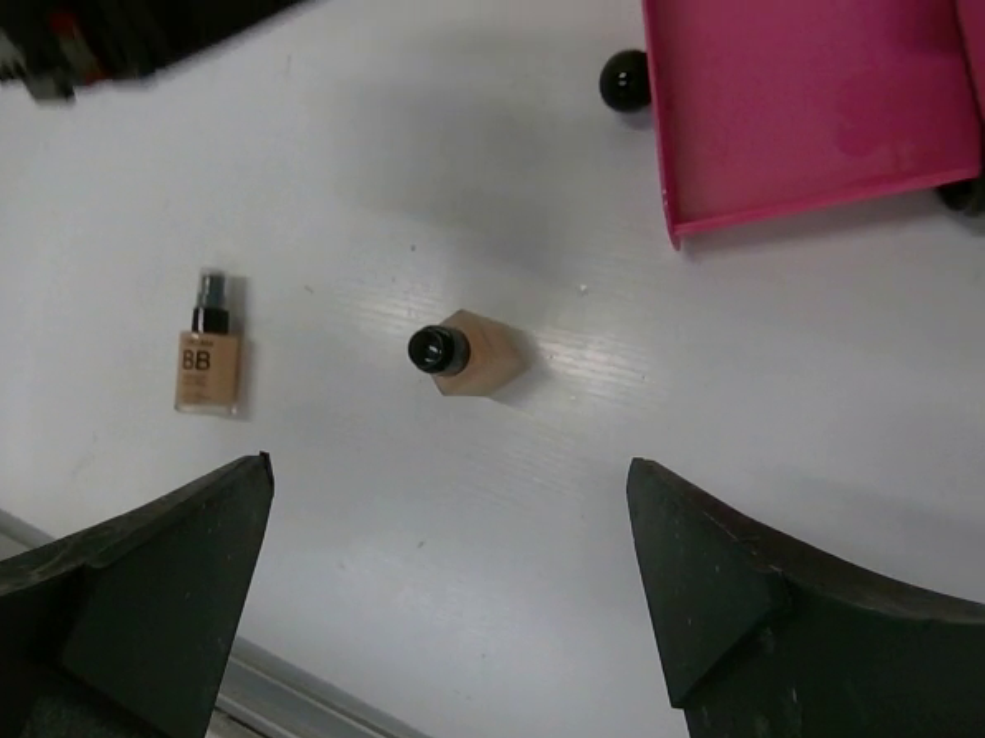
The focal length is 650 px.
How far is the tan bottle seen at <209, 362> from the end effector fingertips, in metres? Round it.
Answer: around 0.31m
